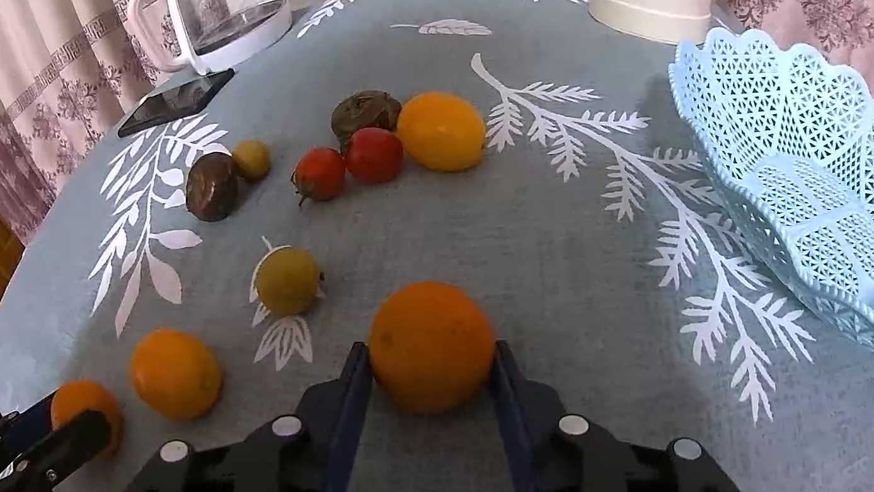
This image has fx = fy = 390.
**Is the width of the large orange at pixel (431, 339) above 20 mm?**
yes

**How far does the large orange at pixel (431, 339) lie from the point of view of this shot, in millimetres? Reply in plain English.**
From the lens, the large orange at pixel (431, 339) is about 102 mm away.

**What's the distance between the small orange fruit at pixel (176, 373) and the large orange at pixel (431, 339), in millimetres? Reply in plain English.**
From the small orange fruit at pixel (176, 373) to the large orange at pixel (431, 339) it is 99 mm.

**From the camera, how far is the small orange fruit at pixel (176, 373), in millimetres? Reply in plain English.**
The small orange fruit at pixel (176, 373) lies at roughly 117 mm from the camera.

